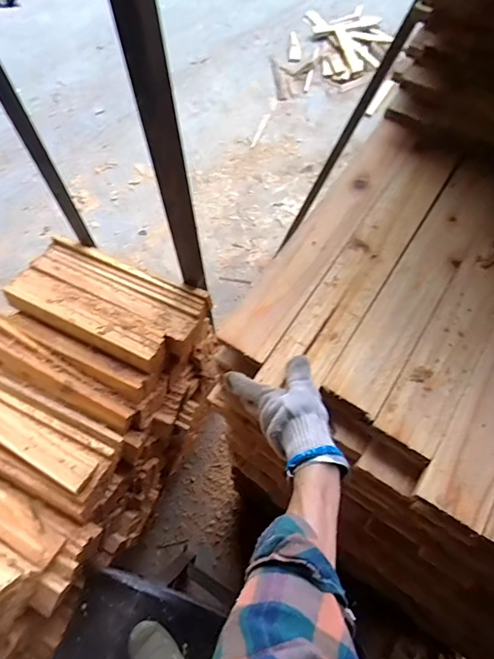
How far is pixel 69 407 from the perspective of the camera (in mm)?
1146

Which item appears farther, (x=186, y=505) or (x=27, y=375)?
(x=186, y=505)

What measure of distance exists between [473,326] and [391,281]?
0.119m

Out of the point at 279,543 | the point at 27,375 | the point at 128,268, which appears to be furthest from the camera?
the point at 128,268

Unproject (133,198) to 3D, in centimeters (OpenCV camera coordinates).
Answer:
(-68.2, -78.9, 259.8)

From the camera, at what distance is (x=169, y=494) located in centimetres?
183.9

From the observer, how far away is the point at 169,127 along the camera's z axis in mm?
802

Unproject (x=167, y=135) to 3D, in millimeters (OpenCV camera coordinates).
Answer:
(-148, -362, 806)

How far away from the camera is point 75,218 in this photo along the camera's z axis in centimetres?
130.4

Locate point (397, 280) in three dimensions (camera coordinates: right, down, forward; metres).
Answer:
(0.208, -0.067, 0.596)

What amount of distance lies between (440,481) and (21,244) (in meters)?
2.656

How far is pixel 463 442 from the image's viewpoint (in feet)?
1.630

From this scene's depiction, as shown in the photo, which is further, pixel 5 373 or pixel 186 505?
pixel 186 505

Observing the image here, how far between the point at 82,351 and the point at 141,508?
20.60 inches

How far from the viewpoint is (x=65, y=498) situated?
102.3 centimetres

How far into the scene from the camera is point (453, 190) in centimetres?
69.2

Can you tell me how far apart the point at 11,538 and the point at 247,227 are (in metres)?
2.073

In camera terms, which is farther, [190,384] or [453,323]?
[190,384]

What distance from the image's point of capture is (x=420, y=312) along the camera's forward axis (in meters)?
0.574

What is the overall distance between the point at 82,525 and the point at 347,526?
2.138 feet

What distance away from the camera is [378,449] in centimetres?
52.7

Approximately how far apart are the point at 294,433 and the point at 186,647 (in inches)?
32.20

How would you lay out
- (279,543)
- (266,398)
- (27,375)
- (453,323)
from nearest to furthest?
1. (279,543)
2. (266,398)
3. (453,323)
4. (27,375)
